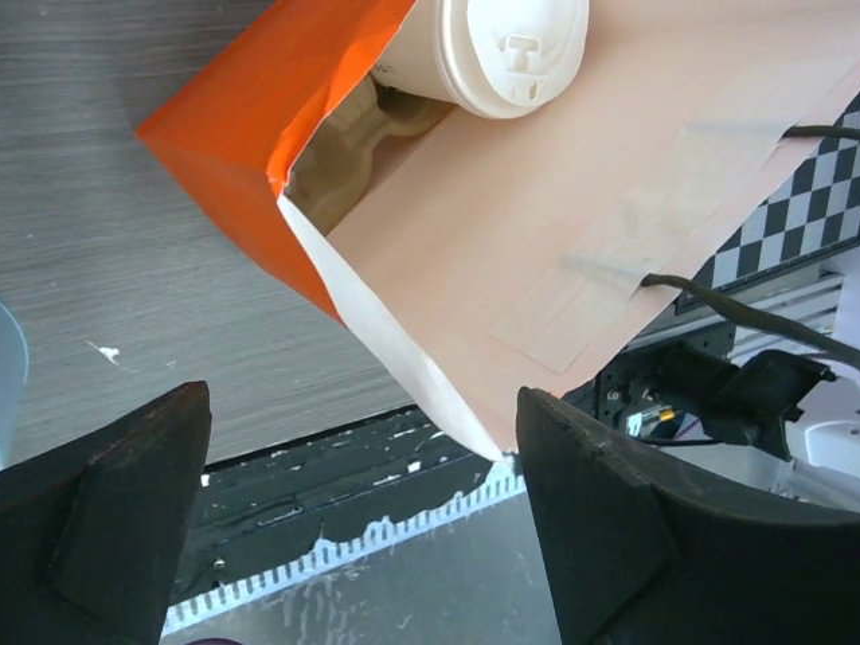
Is the pointing axis of your fingers within 1 inch of the white lid?
Answer:
No
Please estimate how far the bag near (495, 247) lies ahead of the gripper tips along its pointing axis. Answer in inches. No need to be exact.
Answer:
About 5 inches
How much approach distance remains between the fingertips and the white lid? Answer in inches. No need to be exact.
Answer:
About 8 inches
